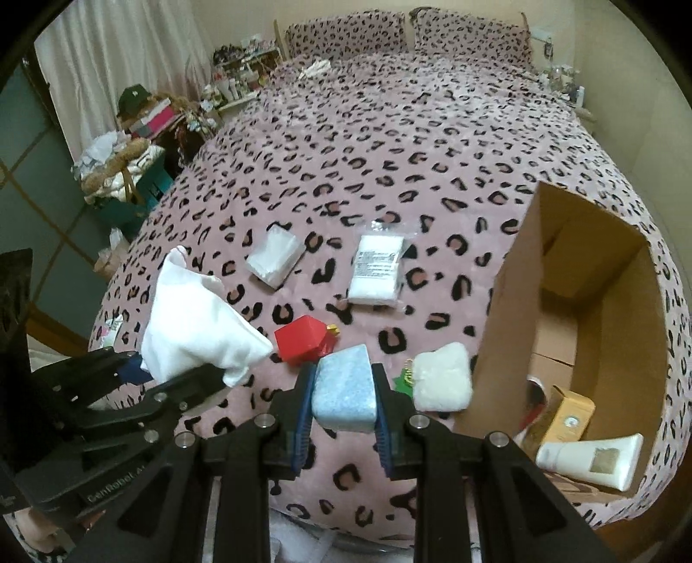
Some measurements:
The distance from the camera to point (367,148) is 493 mm.
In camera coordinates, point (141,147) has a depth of 802 mm.
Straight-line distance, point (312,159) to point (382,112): 270 mm.
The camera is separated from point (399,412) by 81 mm.
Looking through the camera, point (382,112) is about 579 mm away.
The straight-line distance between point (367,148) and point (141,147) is 1079 mm.
